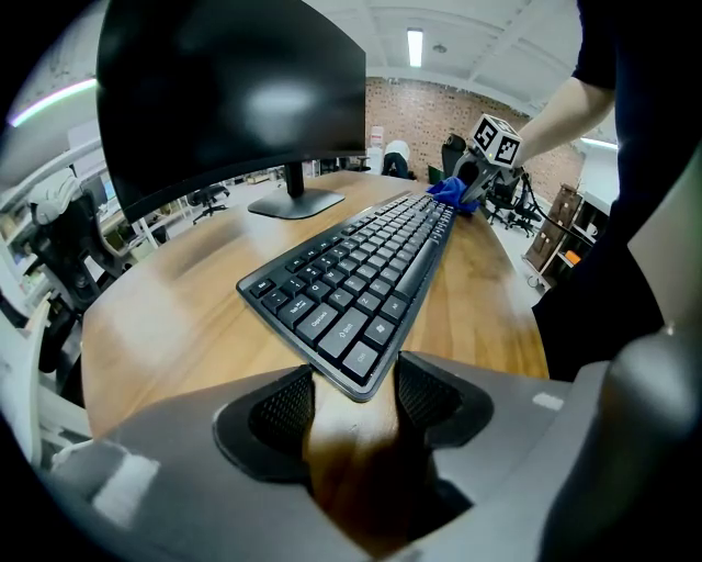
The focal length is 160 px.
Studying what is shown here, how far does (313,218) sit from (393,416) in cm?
29.6

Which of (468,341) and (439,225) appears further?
(439,225)

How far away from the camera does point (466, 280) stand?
0.598ft

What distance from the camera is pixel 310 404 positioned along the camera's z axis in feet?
0.277

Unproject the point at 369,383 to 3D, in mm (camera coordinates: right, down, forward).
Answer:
(10, 65, 91)

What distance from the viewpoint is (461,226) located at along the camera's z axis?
1.001 feet

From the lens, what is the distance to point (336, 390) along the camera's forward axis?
0.095 meters

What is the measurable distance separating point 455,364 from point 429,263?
0.133m

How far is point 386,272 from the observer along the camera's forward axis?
0.510 feet

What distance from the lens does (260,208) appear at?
317mm

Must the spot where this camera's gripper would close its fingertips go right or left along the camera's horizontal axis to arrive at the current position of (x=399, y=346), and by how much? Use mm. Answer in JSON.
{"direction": "right", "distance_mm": 27}

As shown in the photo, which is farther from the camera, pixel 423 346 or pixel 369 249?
pixel 369 249

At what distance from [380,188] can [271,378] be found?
551 mm

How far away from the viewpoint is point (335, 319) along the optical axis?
4.65 inches

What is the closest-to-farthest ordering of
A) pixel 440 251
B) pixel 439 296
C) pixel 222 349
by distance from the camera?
1. pixel 222 349
2. pixel 439 296
3. pixel 440 251

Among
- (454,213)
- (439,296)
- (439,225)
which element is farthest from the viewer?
(454,213)

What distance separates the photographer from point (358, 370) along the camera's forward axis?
93mm

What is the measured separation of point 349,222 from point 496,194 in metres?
3.879

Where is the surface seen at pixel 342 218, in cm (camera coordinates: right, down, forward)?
(-1.8, -10.5, 28.7)

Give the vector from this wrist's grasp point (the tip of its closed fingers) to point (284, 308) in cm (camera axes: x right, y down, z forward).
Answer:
(-5.9, -3.0, 0.8)

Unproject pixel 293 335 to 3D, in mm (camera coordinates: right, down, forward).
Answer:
(-41, 40, 107)

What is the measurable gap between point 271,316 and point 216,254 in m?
0.170

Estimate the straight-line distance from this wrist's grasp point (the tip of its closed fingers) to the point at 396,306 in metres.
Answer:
0.045

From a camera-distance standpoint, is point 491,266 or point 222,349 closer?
point 222,349

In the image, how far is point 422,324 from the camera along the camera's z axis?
0.137 metres

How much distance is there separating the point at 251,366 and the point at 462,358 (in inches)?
6.43

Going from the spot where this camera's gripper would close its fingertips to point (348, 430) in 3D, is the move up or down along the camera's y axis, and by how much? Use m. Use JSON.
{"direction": "down", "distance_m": 0.038}
